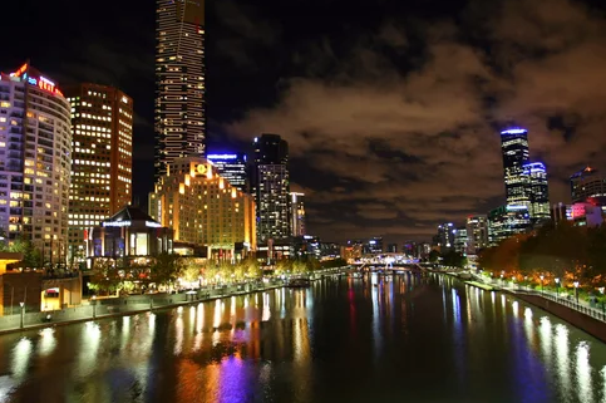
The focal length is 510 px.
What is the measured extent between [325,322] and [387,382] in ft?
118

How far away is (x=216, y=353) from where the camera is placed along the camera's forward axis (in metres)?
48.5

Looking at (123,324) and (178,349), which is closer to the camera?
(178,349)

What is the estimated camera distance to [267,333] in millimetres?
62048

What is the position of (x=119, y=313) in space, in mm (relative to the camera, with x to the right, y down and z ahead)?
(-26870, 16357, 73840)

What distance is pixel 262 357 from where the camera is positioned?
155ft

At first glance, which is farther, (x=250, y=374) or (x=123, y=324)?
(x=123, y=324)

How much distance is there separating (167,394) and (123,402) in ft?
9.74

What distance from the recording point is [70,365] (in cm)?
4147

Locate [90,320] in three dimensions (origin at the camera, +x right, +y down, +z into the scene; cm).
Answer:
(-2845, 1598, 6736)

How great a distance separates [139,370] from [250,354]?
1114 cm

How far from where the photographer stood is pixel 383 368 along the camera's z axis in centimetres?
4371

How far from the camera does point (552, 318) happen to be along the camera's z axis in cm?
7211

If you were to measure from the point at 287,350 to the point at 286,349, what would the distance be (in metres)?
0.67

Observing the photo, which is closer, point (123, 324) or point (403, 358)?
point (403, 358)

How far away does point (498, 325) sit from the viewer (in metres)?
67.5

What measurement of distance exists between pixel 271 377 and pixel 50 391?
15.8 metres

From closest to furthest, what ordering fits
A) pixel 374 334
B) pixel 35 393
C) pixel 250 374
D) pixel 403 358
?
pixel 35 393 < pixel 250 374 < pixel 403 358 < pixel 374 334

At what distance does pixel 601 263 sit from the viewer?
63.5 meters

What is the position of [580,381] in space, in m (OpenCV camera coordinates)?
(19.77, 12.83, 37.95)

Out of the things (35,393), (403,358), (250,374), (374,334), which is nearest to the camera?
(35,393)

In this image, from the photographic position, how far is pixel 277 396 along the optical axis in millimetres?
34401

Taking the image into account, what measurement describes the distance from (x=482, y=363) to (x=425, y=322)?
2915 cm
